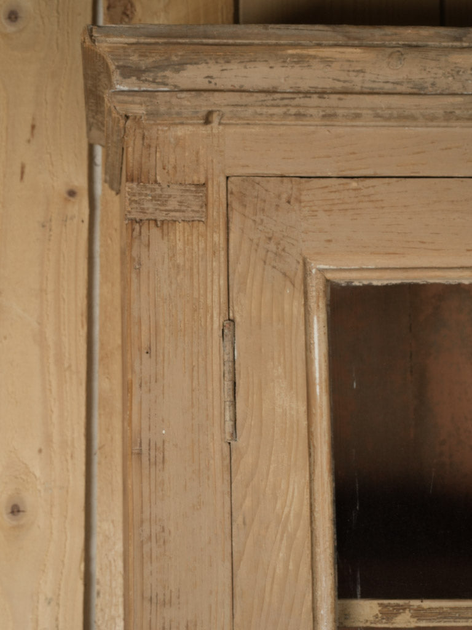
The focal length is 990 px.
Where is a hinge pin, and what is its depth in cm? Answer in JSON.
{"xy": [229, 379], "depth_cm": 57.0}
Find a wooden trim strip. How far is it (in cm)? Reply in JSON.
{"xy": [165, 202], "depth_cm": 57.9}
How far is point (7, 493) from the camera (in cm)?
73.5
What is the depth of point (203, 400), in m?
0.57
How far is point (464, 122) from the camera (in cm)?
59.7
